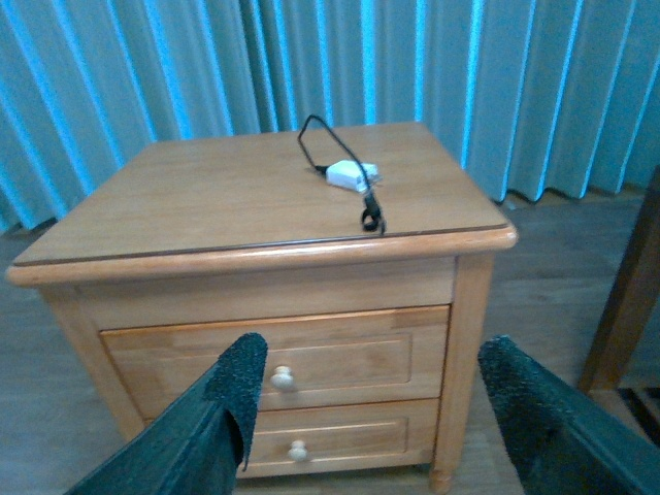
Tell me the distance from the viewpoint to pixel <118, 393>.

About 0.476m

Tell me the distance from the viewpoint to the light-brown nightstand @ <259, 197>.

About 0.464m

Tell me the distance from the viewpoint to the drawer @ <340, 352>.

About 0.452m

